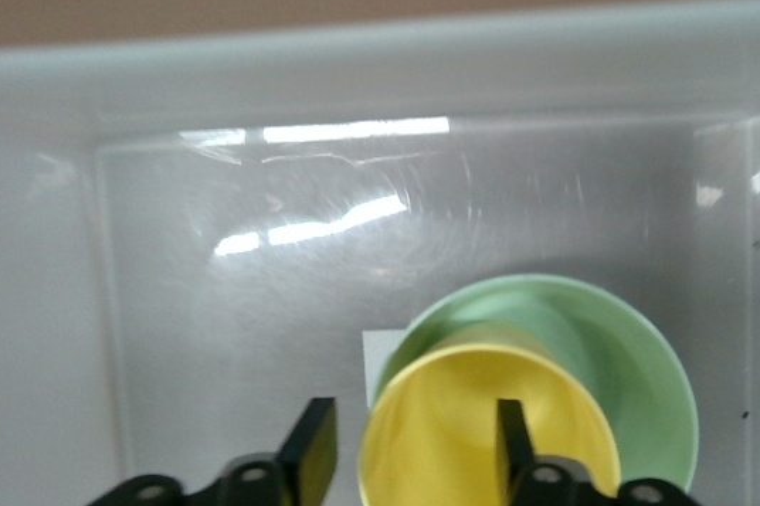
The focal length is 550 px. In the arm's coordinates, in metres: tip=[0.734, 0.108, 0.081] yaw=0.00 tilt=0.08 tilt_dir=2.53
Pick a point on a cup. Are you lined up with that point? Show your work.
Cup: pixel (444, 478)
Spot straight below the gripper: (430, 396)
Offset right in the picture ≈ 0.006 m
Offset up in the picture ≈ -0.023 m
Picture right, in the arm's axes = (cos(yaw), sin(yaw)) = (cos(0.00), sin(0.00)) = (1.000, 0.000)
Picture up, in the arm's axes = (-sin(yaw), cos(yaw)) = (0.000, 1.000)
Move = offset right · picture right + offset up · picture up = 0.006 · (1.000, 0.000) + (-0.023) · (0.000, 1.000) = (0.006, -0.023) m
Goal = tip + move = (0.734, 0.108) + (0.006, -0.023) = (0.740, 0.085) m
Distance to move = √(0.006² + (-0.023)²) = 0.024 m
Lined up (within 0.02 m)? 0.024 ≥ 0.02, so no
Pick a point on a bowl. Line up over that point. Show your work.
Bowl: pixel (635, 366)
Spot straight below the gripper: (430, 396)
Offset right in the picture ≈ 0.081 m
Offset up in the picture ≈ 0.008 m
Picture right, in the arm's axes = (cos(yaw), sin(yaw)) = (cos(0.00), sin(0.00)) = (1.000, 0.000)
Picture up, in the arm's axes = (-sin(yaw), cos(yaw)) = (0.000, 1.000)
Move = offset right · picture right + offset up · picture up = 0.081 · (1.000, 0.000) + 0.008 · (0.000, 1.000) = (0.081, 0.008) m
Goal = tip + move = (0.734, 0.108) + (0.081, 0.008) = (0.815, 0.116) m
Distance to move = √(0.081² + 0.008²) = 0.081 m
Lined up already (within 0.02 m)? 0.081 ≥ 0.02, so no
